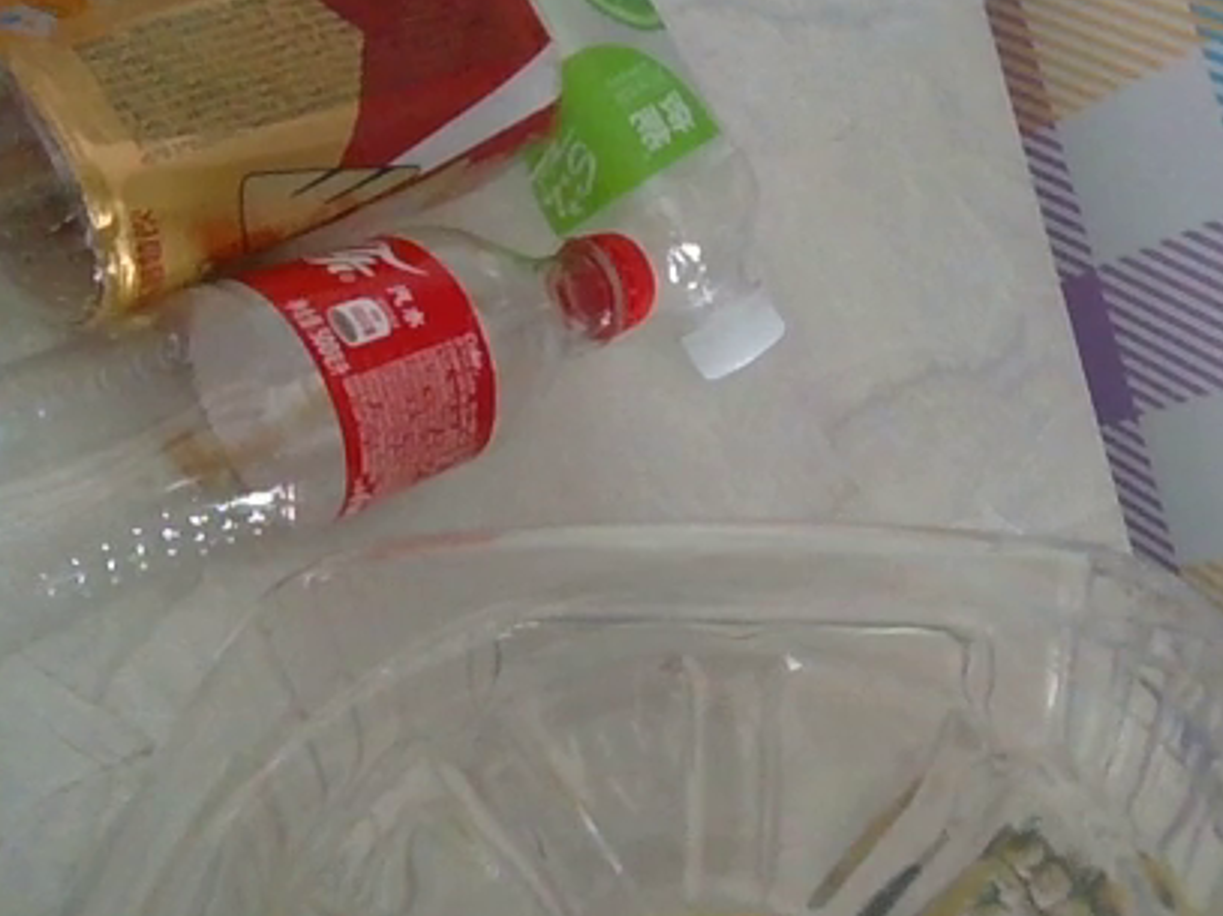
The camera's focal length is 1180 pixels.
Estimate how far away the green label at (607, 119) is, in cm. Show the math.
Real size ≈ 5.4 cm
Edge pixels: (530, 172), (677, 73)
Size in pixels = sqrt((677 - 530)^2 + (172 - 73)^2) = 177 px
Depth = focal length * real size / size in pixels = 1180 * 5.4 / 177 = 36.0 cm
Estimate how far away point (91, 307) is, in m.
0.253
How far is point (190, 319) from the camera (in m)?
0.257
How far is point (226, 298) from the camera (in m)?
0.259
